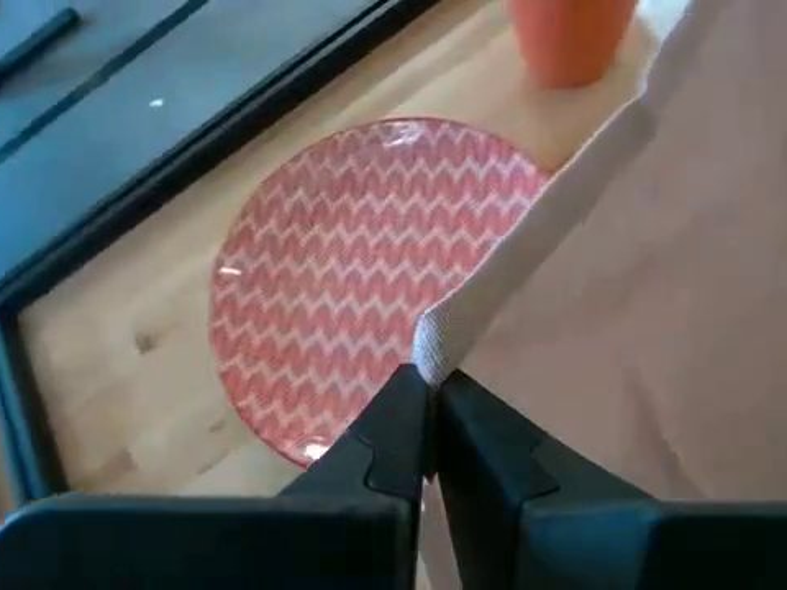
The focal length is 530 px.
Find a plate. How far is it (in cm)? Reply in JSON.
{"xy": [366, 228], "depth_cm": 33.2}
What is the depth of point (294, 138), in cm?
37.9
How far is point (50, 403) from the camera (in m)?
0.359
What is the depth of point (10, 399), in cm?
34.7
